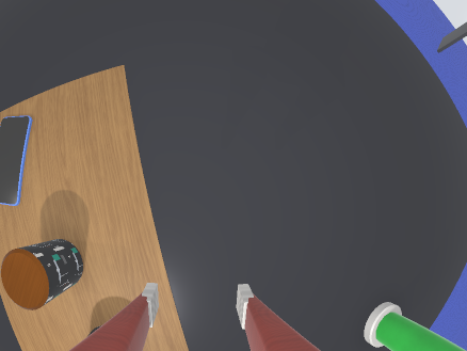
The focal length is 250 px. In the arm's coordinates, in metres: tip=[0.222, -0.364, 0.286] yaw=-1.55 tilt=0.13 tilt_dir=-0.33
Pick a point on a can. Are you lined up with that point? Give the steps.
Can: at (41, 272)
Where the gripper would land: (191, 248)
Offset right in the picture ≈ -0.165 m
Offset up in the picture ≈ -0.018 m
Picture right, in the arm's axes = (cos(yaw), sin(yaw)) = (cos(-1.55), sin(-1.55)) = (0.021, -1.000)
Picture up, in the arm's axes = (-sin(yaw), cos(yaw)) = (1.000, 0.021)
Move = offset right * picture right + offset up * picture up = -0.165 * (0.021, -1.000) + (-0.018) * (1.000, 0.021) = (-0.021, 0.165) m
Goal = tip + move = (0.222, -0.364) + (-0.021, 0.165) = (0.201, -0.199) m
Length of the move = sqrt((-0.021)^2 + 0.165^2) = 0.166 m
Lined up (within 0.02 m)? 0.166 >= 0.02, so no
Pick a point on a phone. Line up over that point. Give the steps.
Phone: at (10, 160)
Where the gripper would land: (191, 248)
Offset right in the picture ≈ -0.302 m
Offset up in the picture ≈ 0.125 m
Picture right, in the arm's axes = (cos(yaw), sin(yaw)) = (cos(-1.55), sin(-1.55)) = (0.021, -1.000)
Picture up, in the arm's axes = (-sin(yaw), cos(yaw)) = (1.000, 0.021)
Move = offset right * picture right + offset up * picture up = -0.302 * (0.021, -1.000) + 0.125 * (1.000, 0.021) = (0.119, 0.305) m
Goal = tip + move = (0.222, -0.364) + (0.119, 0.305) = (0.341, -0.059) m
Length of the move = sqrt(0.119^2 + 0.305^2) = 0.327 m
Lined up already (within 0.02 m)? 0.327 >= 0.02, so no
